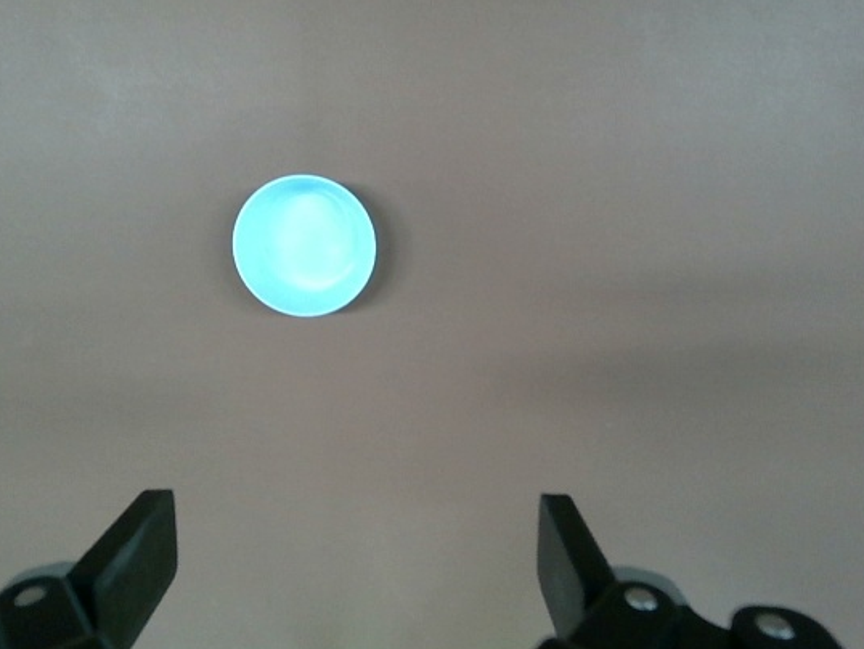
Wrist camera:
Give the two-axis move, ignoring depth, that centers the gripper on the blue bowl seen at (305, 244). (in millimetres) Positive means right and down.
[-73, -47]

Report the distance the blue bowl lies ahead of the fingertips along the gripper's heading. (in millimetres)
404

